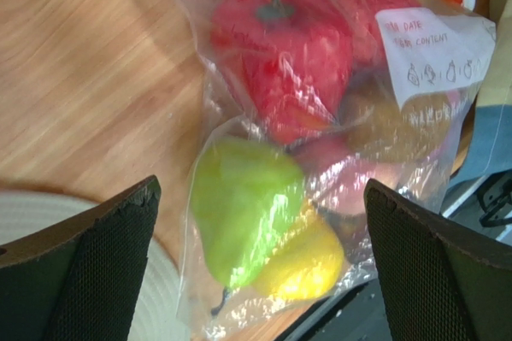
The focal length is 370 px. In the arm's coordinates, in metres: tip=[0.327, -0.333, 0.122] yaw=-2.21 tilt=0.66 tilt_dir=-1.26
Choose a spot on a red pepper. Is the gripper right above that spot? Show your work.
Red pepper: pixel (282, 32)
Where the gripper would land: (193, 112)
Gap right in the image ≈ 0.032 m
Gap up in the image ≈ 0.055 m
Image right, in the arm's axes = (cos(yaw), sin(yaw)) = (cos(-2.21), sin(-2.21)) = (-0.597, -0.803)
Image up, in the arm's axes = (-sin(yaw), cos(yaw)) = (0.803, -0.597)
Move = gap right × image right + gap up × image up = 0.032 × (-0.597, -0.803) + 0.055 × (0.803, -0.597) = (0.025, -0.059) m
Target = tip + move = (0.327, -0.333) + (0.025, -0.059) = (0.352, -0.392) m
Length of the move = √(0.025² + (-0.059)²) = 0.064 m
Lined up (within 0.02 m)? 0.064 ≥ 0.02, so no
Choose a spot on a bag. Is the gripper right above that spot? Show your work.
Bag: pixel (345, 48)
Where the gripper would land: (193, 112)
Gap right in the image ≈ 0.066 m
Gap up in the image ≈ 0.048 m
Image right, in the arm's axes = (cos(yaw), sin(yaw)) = (cos(-2.21), sin(-2.21)) = (-0.597, -0.803)
Image up, in the arm's axes = (-sin(yaw), cos(yaw)) = (0.803, -0.597)
Move = gap right × image right + gap up × image up = 0.066 × (-0.597, -0.803) + 0.048 × (0.803, -0.597) = (-0.001, -0.082) m
Target = tip + move = (0.327, -0.333) + (-0.001, -0.082) = (0.326, -0.415) m
Length of the move = √((-0.001)² + (-0.082)²) = 0.082 m
Lined up (within 0.02 m)? 0.082 ≥ 0.02, so no
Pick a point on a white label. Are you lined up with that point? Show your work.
White label: pixel (438, 46)
Where the gripper would land: (193, 112)
Gap right in the image ≈ 0.130 m
Gap up in the image ≈ 0.046 m
Image right, in the arm's axes = (cos(yaw), sin(yaw)) = (cos(-2.21), sin(-2.21)) = (-0.597, -0.803)
Image up, in the arm's axes = (-sin(yaw), cos(yaw)) = (0.803, -0.597)
Move = gap right × image right + gap up × image up = 0.130 × (-0.597, -0.803) + 0.046 × (0.803, -0.597) = (-0.041, -0.132) m
Target = tip + move = (0.327, -0.333) + (-0.041, -0.132) = (0.286, -0.465) m
Length of the move = √((-0.041)² + (-0.132)²) = 0.138 m
Lined up (within 0.02 m)? 0.138 ≥ 0.02, so no
